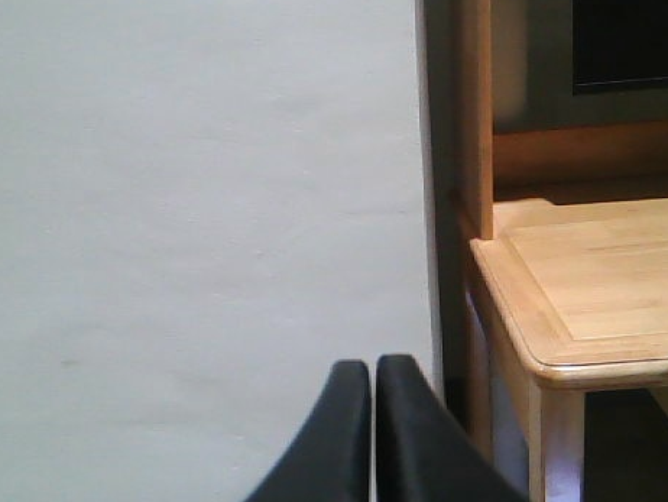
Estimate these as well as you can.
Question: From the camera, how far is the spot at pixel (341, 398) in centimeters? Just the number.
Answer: 10.2

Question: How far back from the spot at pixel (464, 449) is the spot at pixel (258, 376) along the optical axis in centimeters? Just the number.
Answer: 83.2

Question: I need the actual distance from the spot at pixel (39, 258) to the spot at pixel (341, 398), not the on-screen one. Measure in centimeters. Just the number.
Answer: 84.0

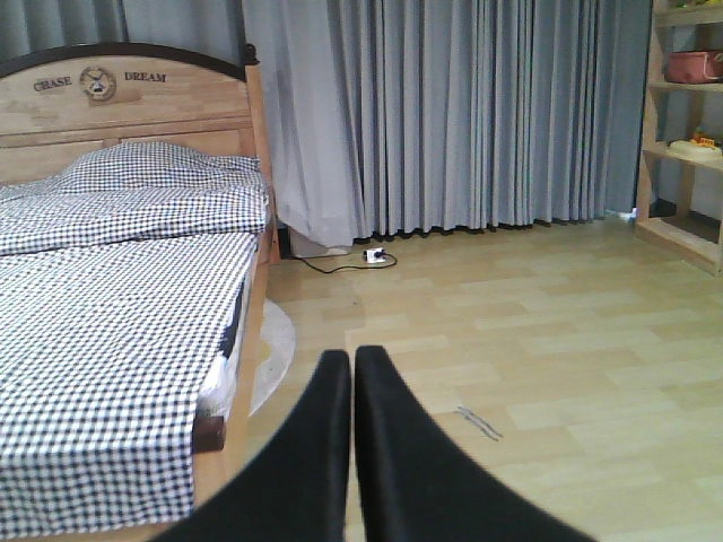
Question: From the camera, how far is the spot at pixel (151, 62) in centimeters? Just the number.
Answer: 267.4

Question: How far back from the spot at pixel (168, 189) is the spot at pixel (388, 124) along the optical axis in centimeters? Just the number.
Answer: 79.5

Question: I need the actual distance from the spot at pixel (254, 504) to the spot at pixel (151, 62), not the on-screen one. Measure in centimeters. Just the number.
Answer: 291.0

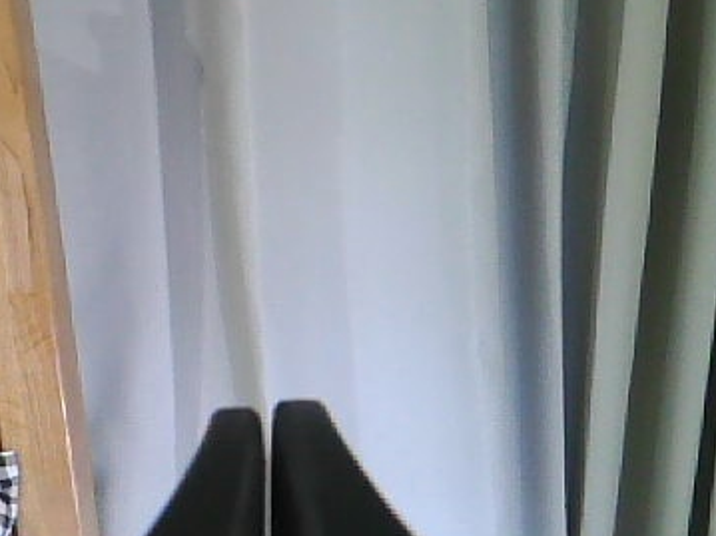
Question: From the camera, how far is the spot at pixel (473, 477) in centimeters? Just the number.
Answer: 98.3

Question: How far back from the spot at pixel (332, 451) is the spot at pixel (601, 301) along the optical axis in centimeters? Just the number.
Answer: 95.3

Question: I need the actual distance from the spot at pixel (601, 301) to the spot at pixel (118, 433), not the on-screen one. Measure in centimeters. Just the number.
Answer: 50.7

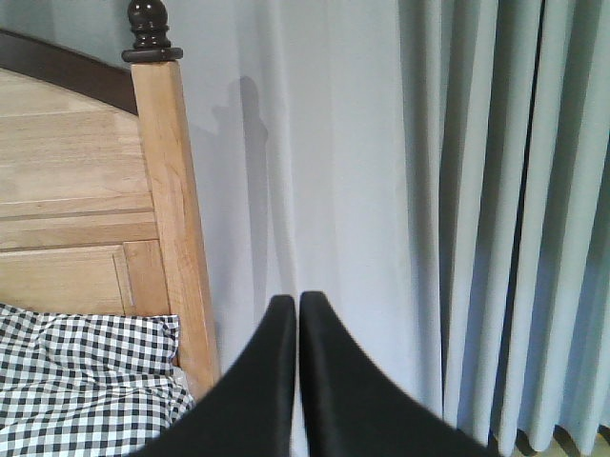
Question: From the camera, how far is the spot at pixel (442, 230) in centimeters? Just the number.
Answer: 104.2

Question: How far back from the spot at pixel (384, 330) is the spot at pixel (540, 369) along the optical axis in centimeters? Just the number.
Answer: 19.7

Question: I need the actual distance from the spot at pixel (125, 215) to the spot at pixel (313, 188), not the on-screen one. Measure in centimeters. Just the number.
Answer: 33.5

